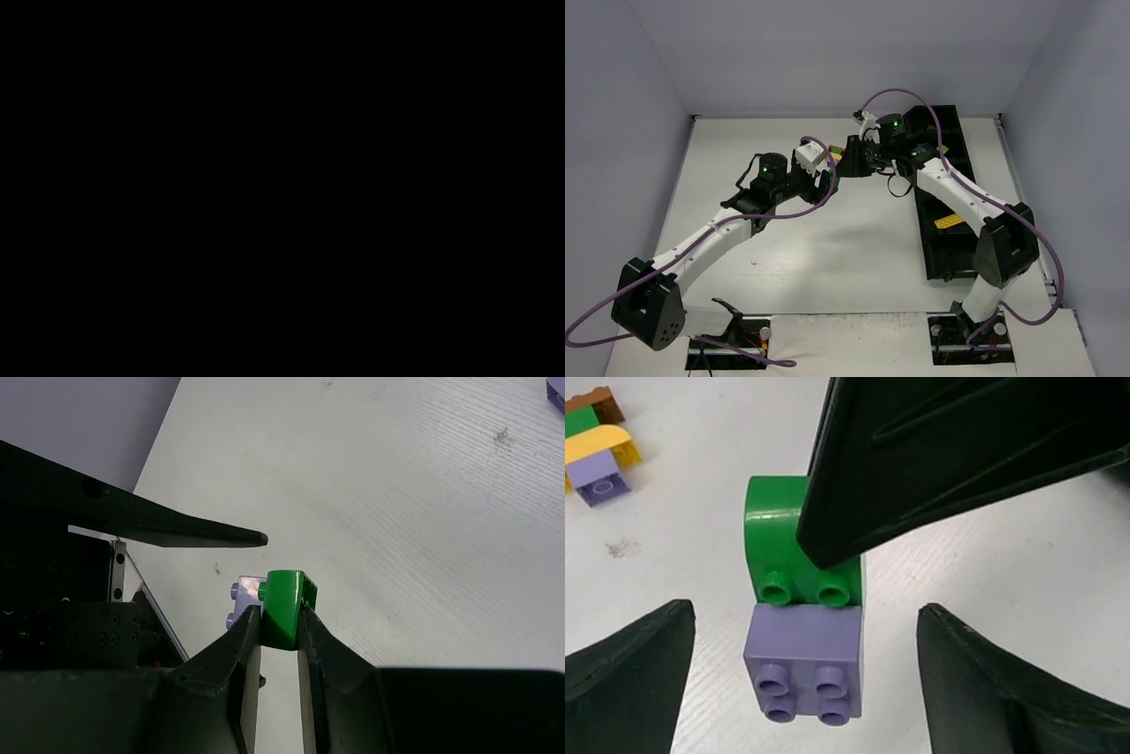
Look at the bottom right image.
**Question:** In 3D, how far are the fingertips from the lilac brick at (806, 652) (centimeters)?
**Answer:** 1.9

